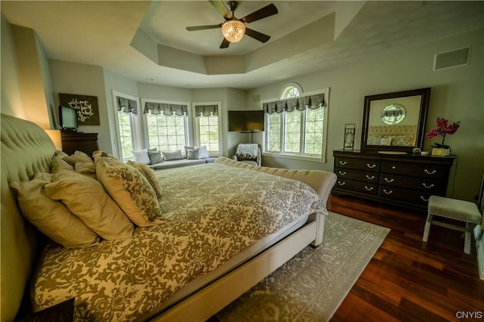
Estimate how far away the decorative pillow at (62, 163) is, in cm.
139.8
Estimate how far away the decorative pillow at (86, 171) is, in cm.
132.6
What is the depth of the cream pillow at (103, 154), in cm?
154.7
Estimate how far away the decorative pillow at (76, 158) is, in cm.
176.9
